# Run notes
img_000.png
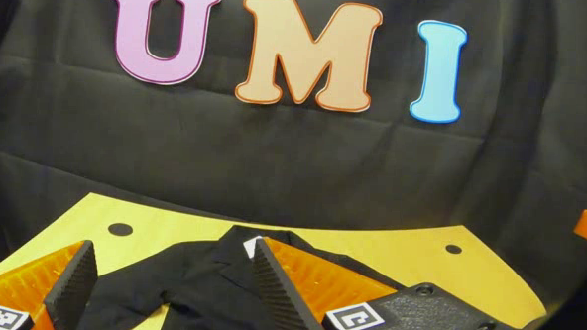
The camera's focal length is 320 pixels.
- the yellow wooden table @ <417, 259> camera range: 67 cm
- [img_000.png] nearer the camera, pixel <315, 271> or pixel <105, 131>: pixel <315, 271>
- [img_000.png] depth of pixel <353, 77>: 71 cm
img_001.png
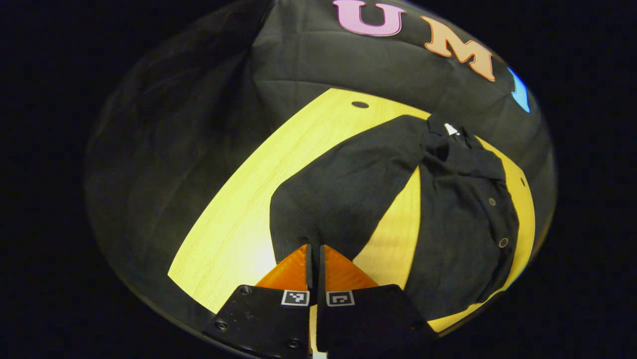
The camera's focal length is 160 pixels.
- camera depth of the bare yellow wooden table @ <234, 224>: 17 cm
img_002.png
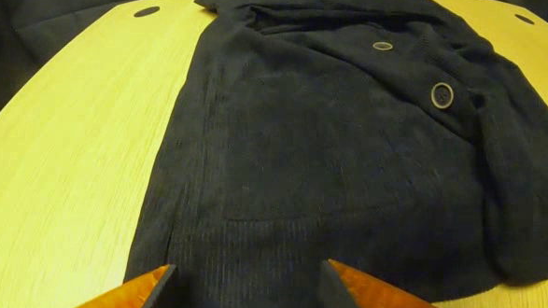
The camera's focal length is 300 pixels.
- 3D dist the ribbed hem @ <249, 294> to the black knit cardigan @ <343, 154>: 11 cm
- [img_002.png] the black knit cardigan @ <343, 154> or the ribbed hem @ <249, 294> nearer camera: the ribbed hem
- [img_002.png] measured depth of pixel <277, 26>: 30 cm
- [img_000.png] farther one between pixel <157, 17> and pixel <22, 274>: pixel <157, 17>
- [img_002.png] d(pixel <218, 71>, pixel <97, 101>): 13 cm
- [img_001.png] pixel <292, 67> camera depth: 52 cm
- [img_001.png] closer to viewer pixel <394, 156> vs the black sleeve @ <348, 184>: the black sleeve @ <348, 184>
